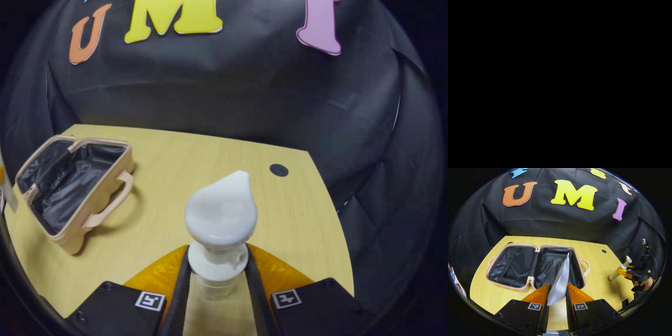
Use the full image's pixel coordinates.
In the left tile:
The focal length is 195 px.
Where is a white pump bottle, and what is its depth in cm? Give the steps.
Pixel: (220, 218)
Edges: (193, 237), (252, 232)
Size in the image = √((252 - 193)² + (237 - 232)²) = 59 px
Actual size ≈ 2.6 cm
Depth = focal length × actual size / size in the image = 195 × 2.6 / 59 = 8.6 cm
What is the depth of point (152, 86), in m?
0.564
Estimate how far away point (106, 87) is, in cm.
55.5
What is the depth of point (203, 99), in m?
0.581
